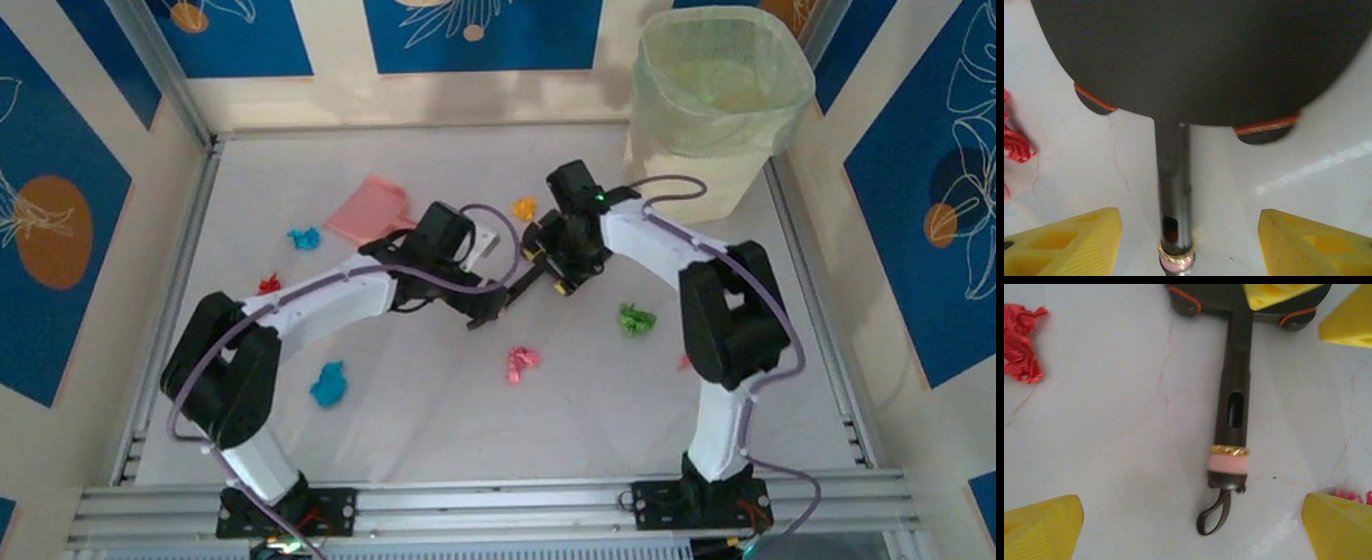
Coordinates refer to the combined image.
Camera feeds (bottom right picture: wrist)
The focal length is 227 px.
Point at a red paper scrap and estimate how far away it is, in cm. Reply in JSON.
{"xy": [1021, 348], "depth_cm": 17.1}
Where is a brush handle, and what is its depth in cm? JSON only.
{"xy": [1234, 387], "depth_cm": 16.6}
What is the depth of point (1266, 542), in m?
0.175
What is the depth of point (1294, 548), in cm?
17.6
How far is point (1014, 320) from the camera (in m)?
0.169
